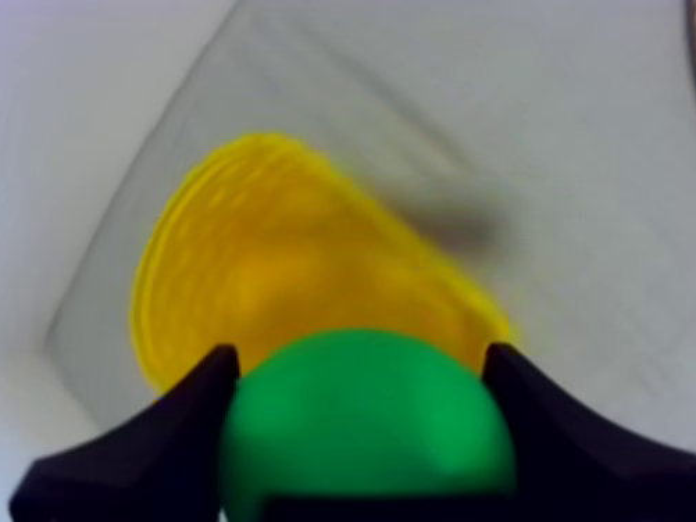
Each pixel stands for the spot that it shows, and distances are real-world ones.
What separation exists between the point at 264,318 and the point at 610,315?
25.1 centimetres

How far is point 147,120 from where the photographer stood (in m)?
0.450

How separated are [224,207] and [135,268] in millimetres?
172

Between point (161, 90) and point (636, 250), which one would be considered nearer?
point (636, 250)

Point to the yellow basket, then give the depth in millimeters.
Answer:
(249,265), 394 millimeters

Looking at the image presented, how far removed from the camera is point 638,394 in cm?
32.8

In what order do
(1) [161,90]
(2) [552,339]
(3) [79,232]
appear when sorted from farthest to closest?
(3) [79,232], (1) [161,90], (2) [552,339]

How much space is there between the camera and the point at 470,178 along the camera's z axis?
35.4 cm

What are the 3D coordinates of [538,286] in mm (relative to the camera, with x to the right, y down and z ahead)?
(128, 17, 347)

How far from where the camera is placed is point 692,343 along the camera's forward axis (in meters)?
0.309

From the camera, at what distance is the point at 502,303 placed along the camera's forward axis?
0.358m

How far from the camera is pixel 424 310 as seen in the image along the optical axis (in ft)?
1.225

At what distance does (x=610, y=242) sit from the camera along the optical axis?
0.324m

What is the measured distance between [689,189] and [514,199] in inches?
4.80

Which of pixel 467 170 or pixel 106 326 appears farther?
pixel 106 326

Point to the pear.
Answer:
[366,424]

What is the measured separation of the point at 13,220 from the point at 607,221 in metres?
0.478

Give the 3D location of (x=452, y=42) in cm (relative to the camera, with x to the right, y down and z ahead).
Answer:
(7.1, -15.0, 34.2)

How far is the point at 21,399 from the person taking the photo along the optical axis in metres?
0.525
